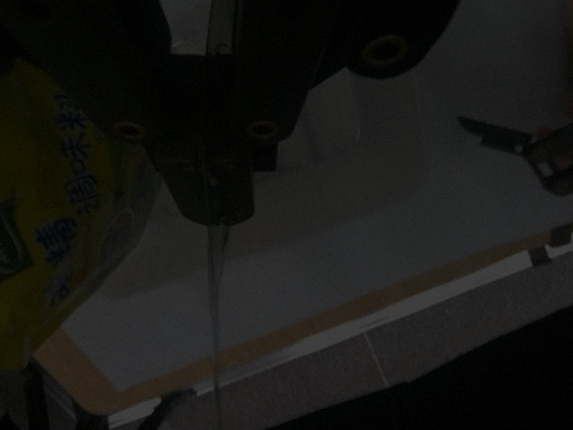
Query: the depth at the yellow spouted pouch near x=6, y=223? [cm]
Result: 14.6 centimetres
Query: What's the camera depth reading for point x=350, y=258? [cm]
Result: 37.4 centimetres
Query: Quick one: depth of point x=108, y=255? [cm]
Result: 22.7 centimetres
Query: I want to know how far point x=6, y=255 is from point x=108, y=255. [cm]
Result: 8.2 centimetres
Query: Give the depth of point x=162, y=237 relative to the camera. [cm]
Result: 30.5 centimetres
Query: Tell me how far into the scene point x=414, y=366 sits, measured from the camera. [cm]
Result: 139.6 centimetres
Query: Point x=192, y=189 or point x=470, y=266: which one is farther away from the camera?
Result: point x=470, y=266
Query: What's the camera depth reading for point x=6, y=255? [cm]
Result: 14.6 centimetres
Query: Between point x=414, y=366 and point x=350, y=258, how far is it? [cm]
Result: 119.7 centimetres
